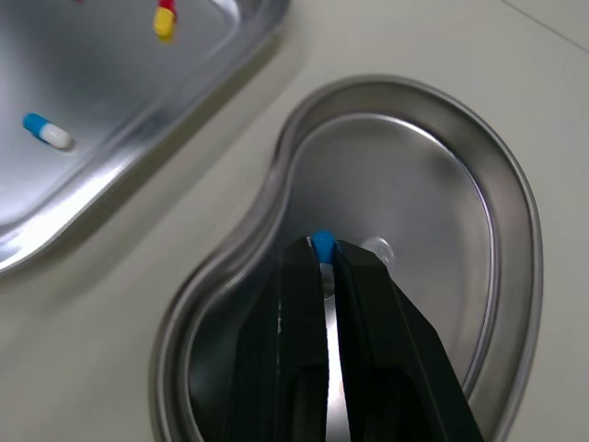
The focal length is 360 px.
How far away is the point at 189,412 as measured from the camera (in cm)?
10.7

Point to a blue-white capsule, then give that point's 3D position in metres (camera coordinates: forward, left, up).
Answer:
(323, 244), at (0.100, -0.008, -0.006)

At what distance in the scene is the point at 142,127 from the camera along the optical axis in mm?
153

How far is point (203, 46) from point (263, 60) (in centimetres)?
3.0

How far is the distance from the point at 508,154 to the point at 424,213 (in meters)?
0.047

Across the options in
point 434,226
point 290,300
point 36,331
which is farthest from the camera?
point 434,226

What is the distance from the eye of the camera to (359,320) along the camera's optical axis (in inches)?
2.63

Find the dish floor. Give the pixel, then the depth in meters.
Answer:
(423, 211), 0.172 meters

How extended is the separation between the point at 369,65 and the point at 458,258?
0.353 ft

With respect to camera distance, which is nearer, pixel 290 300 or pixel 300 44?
pixel 290 300

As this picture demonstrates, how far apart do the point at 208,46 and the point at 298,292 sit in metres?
0.153

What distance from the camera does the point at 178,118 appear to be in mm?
144

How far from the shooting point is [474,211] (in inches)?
6.81

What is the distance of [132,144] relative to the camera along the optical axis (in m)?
0.144

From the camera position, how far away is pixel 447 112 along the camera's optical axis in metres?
0.174

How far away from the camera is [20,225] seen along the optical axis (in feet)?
0.433

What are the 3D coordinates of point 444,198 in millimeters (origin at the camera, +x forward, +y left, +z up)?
(174, -72, 12)

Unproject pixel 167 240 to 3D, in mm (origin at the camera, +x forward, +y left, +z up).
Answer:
(141, 51, -7)

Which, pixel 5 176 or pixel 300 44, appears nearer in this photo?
pixel 5 176
